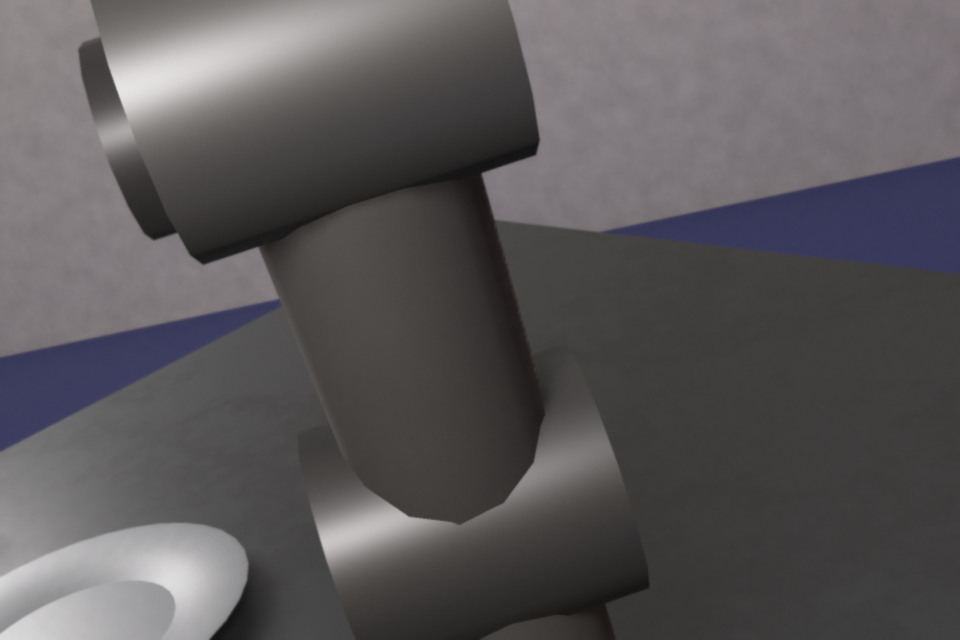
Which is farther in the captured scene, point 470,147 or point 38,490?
point 38,490

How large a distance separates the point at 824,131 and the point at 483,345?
10.092ft

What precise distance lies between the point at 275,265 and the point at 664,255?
30.89 inches

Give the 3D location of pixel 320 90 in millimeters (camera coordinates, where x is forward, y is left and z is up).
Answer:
(393, 42, 60)

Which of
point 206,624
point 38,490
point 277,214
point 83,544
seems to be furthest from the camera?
point 38,490

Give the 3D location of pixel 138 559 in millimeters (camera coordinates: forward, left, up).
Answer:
(956, 219, -153)

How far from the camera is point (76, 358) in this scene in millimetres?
3920

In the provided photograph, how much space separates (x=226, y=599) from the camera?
863mm

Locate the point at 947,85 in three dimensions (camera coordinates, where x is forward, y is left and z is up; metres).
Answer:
(3.318, -1.039, 0.521)

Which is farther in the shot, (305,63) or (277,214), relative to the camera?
(277,214)

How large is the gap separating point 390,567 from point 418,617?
2.2 centimetres

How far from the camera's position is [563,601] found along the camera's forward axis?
0.529m

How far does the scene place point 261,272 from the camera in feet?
12.667

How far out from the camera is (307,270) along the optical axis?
1.466ft

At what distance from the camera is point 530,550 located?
0.512m

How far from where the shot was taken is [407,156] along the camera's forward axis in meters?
0.413

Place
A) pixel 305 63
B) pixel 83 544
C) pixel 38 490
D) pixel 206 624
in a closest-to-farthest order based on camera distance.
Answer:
pixel 305 63 < pixel 206 624 < pixel 83 544 < pixel 38 490

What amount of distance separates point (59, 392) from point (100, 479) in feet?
8.825

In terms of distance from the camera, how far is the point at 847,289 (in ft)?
3.425

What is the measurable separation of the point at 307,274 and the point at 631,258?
0.800 m

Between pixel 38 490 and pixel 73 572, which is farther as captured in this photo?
pixel 38 490

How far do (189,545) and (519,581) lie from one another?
1.563ft

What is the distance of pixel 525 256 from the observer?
1.310 m
